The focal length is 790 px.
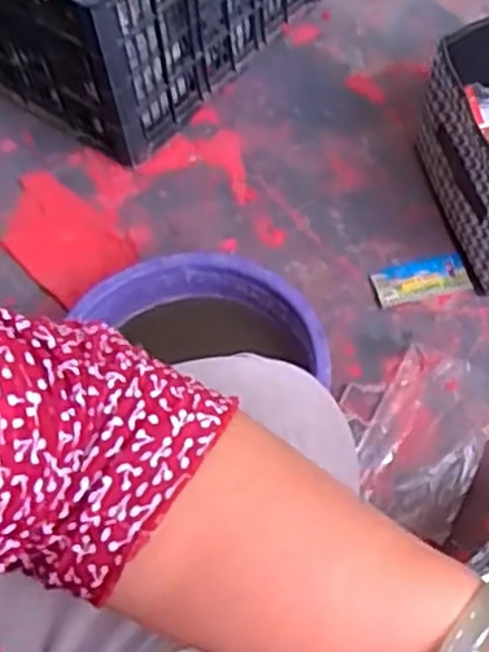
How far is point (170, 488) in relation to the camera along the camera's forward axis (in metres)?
0.32

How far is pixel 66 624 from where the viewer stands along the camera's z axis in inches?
15.88

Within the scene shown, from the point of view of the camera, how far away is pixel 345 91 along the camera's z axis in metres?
1.18

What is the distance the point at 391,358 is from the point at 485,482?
188 millimetres

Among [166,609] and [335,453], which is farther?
[335,453]

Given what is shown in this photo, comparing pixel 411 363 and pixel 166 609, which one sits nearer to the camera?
pixel 166 609

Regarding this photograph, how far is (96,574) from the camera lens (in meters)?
0.32

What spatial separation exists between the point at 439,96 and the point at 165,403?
2.538 feet

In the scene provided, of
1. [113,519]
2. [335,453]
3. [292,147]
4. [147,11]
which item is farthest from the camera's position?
[292,147]

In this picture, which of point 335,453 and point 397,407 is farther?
point 397,407

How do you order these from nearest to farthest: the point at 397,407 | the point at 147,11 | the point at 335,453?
the point at 335,453, the point at 397,407, the point at 147,11

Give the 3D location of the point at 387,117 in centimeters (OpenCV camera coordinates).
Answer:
(21.2, -30.8, 114.2)

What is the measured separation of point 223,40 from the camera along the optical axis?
1151 mm

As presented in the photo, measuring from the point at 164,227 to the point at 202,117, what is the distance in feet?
0.69

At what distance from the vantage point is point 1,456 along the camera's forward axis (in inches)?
11.02

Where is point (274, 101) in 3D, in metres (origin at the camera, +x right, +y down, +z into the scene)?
(0.048, -0.341, 1.191)

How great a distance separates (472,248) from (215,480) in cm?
73.5

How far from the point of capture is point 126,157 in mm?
1141

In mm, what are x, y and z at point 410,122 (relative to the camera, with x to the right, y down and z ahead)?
(245, -298, 1129)

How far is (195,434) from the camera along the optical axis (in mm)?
329

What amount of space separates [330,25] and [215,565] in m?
1.16

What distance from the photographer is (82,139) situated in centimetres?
117.3

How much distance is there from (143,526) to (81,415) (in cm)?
5.0
